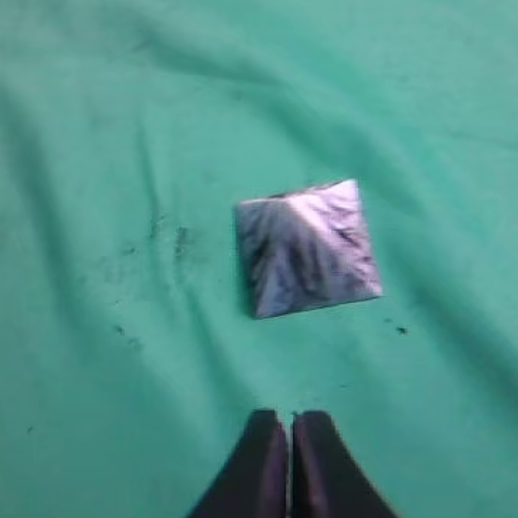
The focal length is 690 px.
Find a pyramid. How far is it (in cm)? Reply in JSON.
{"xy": [303, 239], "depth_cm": 32.7}
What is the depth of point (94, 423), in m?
0.32
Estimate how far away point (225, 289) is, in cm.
33.1
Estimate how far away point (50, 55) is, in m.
0.39
